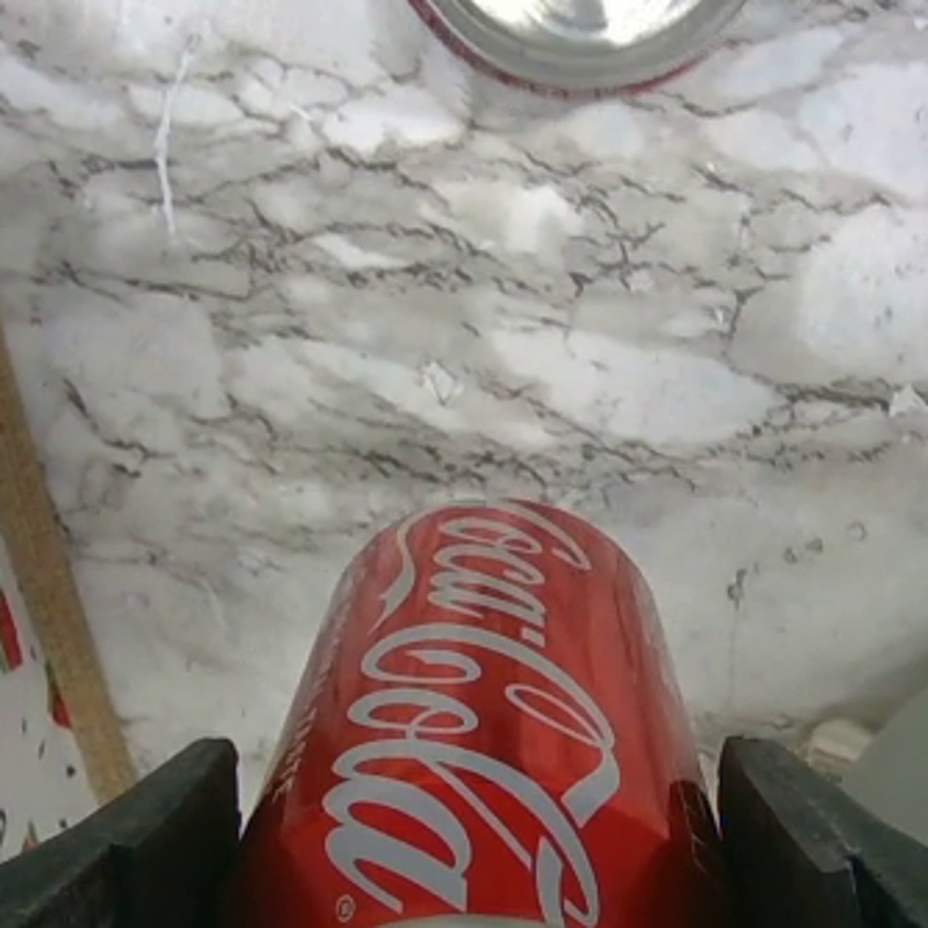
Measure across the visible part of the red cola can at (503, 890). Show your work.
Physical size ≈ 5.6 cm
Edge pixels: (226, 890), (726, 890)
Apparent size = 726 − 226 = 500 px
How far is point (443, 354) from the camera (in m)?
0.275
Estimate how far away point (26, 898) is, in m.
0.089
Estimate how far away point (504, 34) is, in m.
0.130
